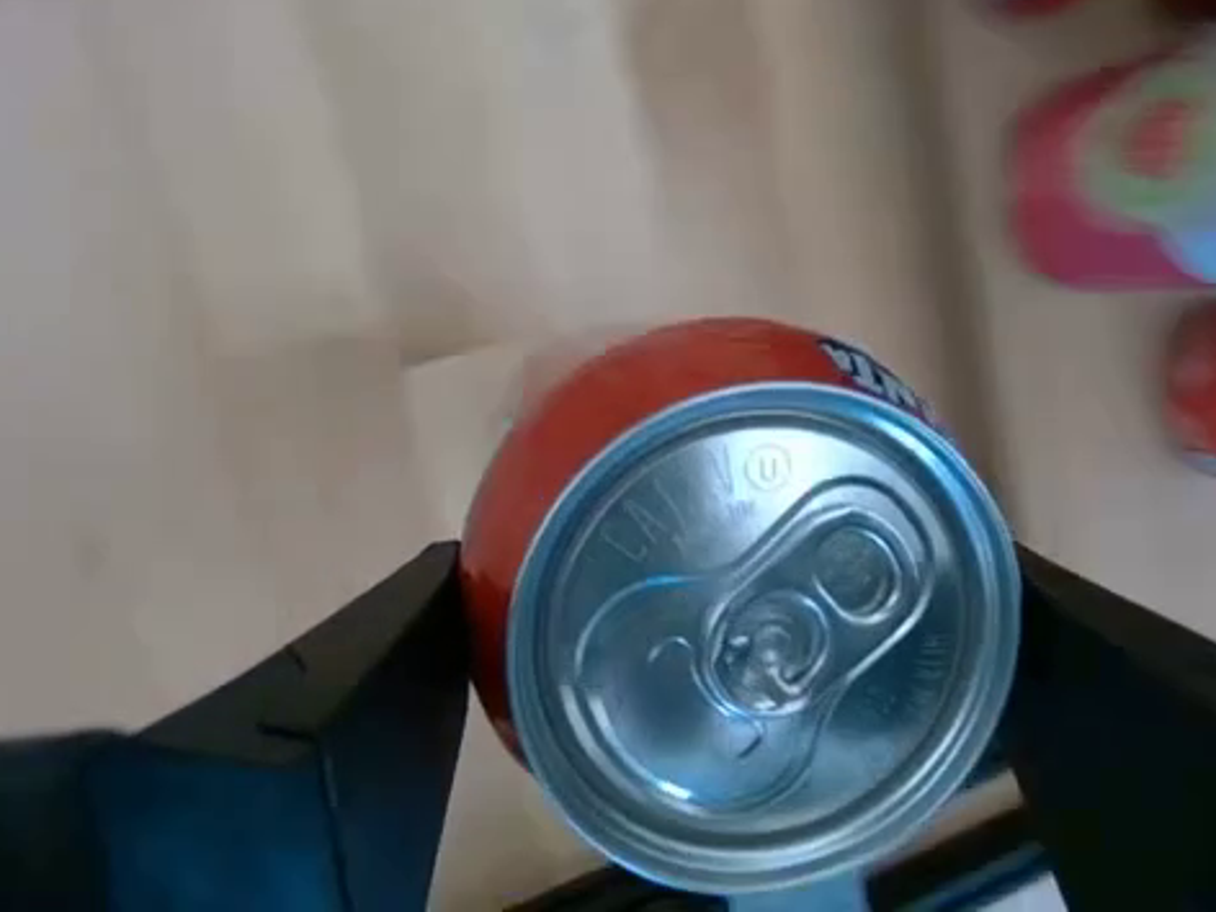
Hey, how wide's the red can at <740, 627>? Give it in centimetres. 5.2cm
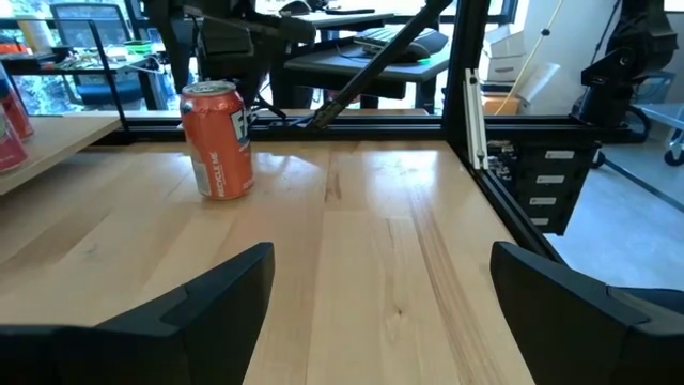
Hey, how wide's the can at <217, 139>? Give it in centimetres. 6.1cm
